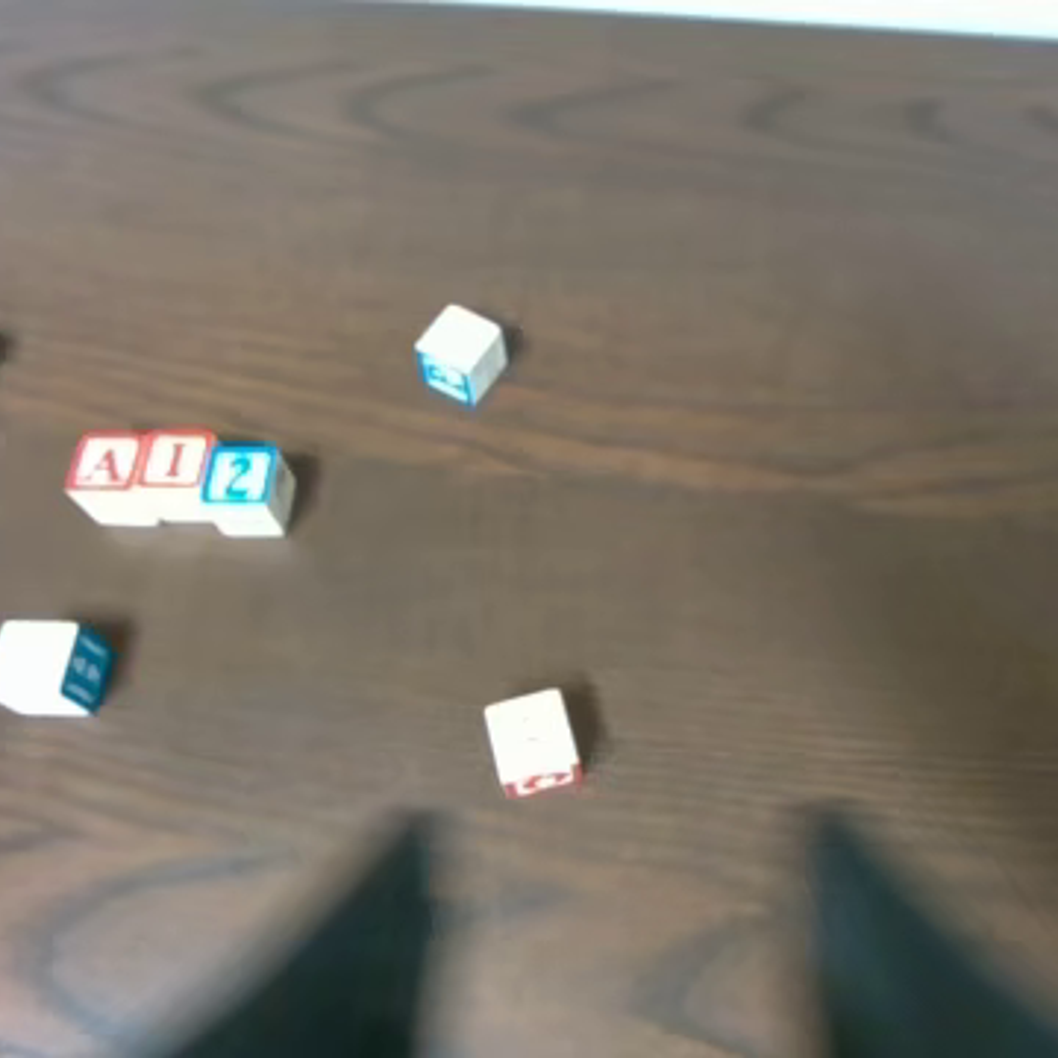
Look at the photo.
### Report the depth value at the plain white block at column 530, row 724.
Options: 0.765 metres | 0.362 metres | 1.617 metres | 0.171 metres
0.362 metres

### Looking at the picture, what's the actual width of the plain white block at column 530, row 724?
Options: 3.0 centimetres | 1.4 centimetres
3.0 centimetres

